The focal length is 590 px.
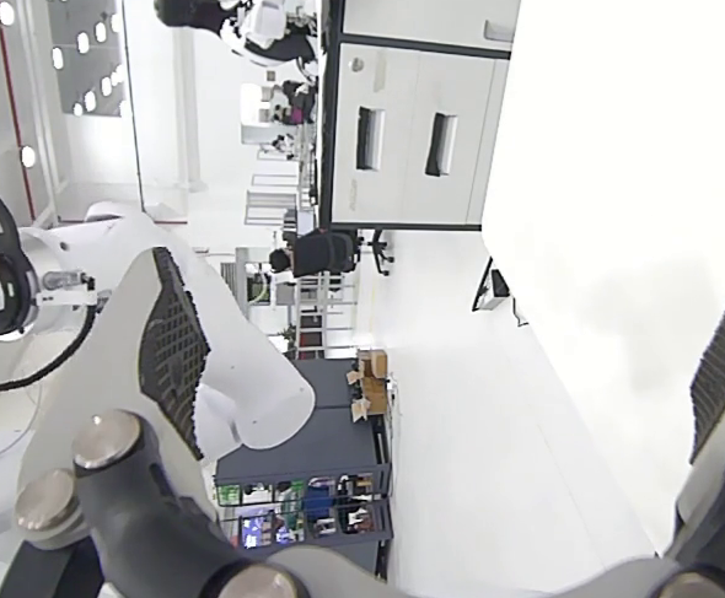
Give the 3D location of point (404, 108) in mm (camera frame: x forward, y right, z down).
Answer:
(1007, 59, -324)

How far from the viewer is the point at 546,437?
90.40 inches

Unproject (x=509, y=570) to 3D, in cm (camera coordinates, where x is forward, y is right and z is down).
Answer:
(263.5, 61.6, 118.8)

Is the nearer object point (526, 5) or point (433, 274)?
point (526, 5)

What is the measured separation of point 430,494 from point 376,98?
11.010ft

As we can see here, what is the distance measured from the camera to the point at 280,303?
6.153 m

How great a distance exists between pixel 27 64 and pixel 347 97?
679.5cm

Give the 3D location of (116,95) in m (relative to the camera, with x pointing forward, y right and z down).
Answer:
(6.755, -2.685, -2.194)

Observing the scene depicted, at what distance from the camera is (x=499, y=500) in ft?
9.051

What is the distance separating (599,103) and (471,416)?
9.242 ft

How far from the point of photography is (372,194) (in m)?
1.104

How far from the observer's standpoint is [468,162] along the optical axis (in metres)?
1.090

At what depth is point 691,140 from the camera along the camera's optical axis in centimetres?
37.3

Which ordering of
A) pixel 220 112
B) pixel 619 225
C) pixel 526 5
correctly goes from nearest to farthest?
1. pixel 619 225
2. pixel 526 5
3. pixel 220 112

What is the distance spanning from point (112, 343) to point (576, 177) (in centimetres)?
51.9

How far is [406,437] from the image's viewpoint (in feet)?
14.924

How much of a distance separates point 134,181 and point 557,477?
6.337 metres

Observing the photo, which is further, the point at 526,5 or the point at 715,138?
the point at 526,5

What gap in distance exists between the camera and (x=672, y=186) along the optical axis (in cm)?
39.8

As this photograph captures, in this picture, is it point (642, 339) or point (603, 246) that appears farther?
point (603, 246)

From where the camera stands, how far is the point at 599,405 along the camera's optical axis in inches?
20.36

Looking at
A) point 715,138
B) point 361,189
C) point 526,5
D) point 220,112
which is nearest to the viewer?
point 715,138

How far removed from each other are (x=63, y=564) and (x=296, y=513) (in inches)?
208.22
